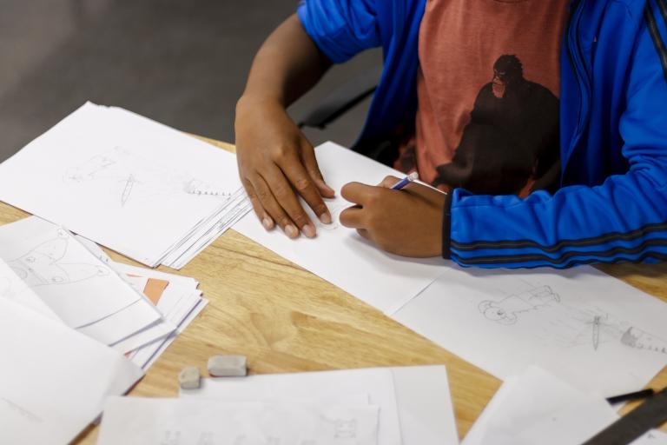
Of the spot at pixel column 425, row 166 and the spot at pixel column 393, row 381, the camera is farther from the spot at pixel column 425, row 166.
In the real scene, the gray eraser at column 227, row 366 and the jacket sleeve cuff at column 446, row 227 are separated by one foot, point to point.
The spot at pixel column 425, row 166 lies at a distance from the spot at pixel column 505, row 210 of about one foot.
Seen from the camera, the gray eraser at column 227, row 366 lies at a depth of four feet.
The camera sees the jacket sleeve cuff at a depth of four feet.
The spot at pixel column 505, row 210 sits four feet from the camera.
